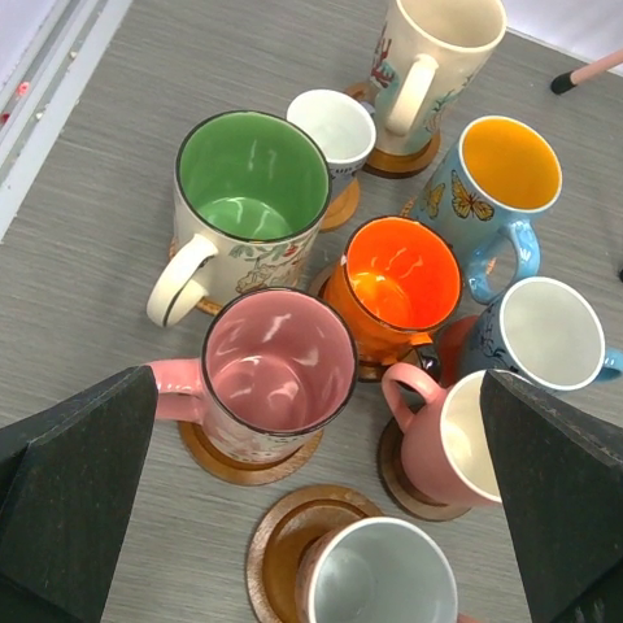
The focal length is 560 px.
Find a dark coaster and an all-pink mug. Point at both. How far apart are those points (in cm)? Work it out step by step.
Dark coaster: at (421, 506), depth ≈ 41.5 cm
All-pink mug: at (264, 390), depth ≈ 41.1 cm
Gap across the image ≈ 14.5 cm
Depth gap = 41.5 - 41.1 = 0.4 cm
Total distance = √(gap across the image² + depth gap²) = √(14.5² + 0.4²) = 14.5 cm
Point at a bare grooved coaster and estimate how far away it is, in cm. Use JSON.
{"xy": [317, 509], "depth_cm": 39.6}
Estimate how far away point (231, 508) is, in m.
0.39
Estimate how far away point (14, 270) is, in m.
0.42
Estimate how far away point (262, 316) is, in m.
0.34
